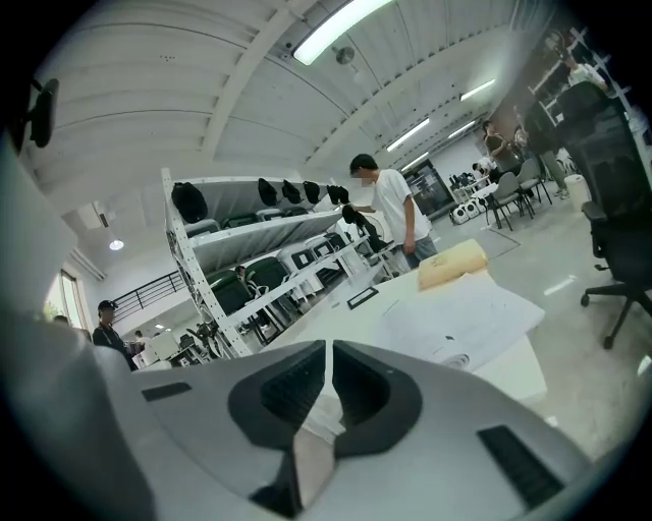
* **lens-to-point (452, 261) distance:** 40.5 centimetres
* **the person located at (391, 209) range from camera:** 120.5 centimetres
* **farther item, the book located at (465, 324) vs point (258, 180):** point (258, 180)
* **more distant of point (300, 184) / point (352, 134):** point (352, 134)
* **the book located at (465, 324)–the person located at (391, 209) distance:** 116.1 centimetres
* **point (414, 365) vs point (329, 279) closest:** point (414, 365)
